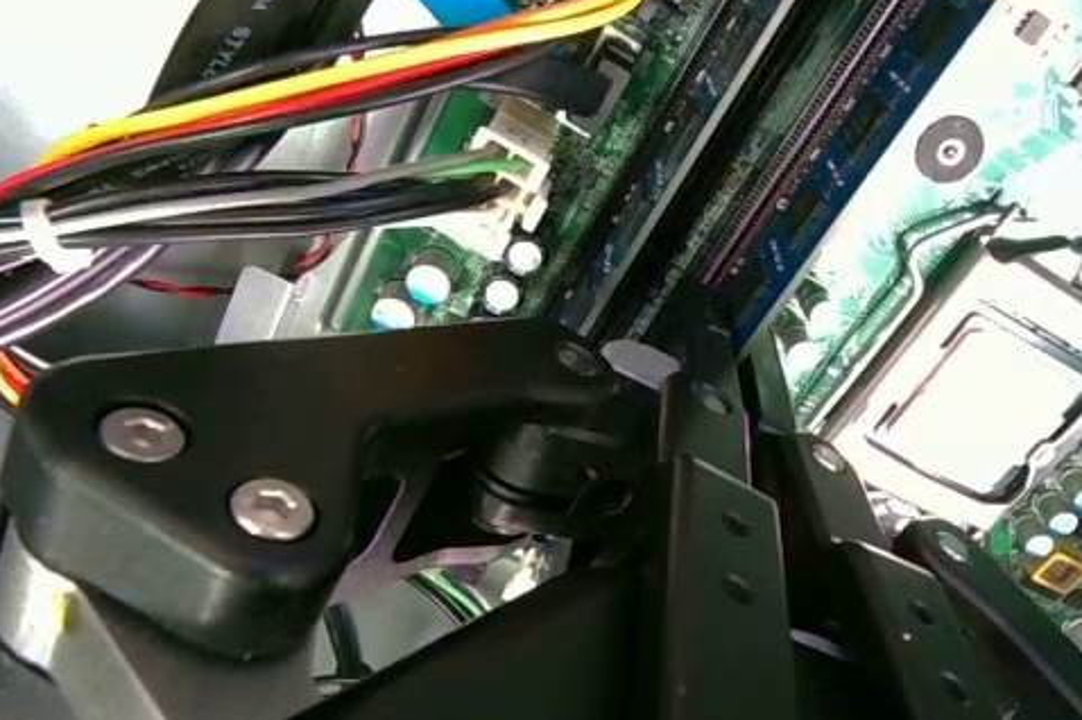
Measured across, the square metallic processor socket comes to 2.1 inches.
